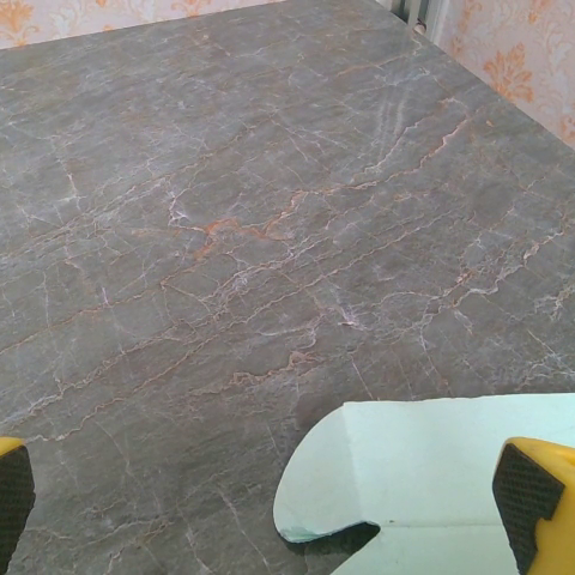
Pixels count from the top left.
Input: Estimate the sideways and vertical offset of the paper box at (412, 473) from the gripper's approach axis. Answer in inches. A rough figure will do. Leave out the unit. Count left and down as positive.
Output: (-2, 2)
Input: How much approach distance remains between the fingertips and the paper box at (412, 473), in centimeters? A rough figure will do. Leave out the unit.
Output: 4
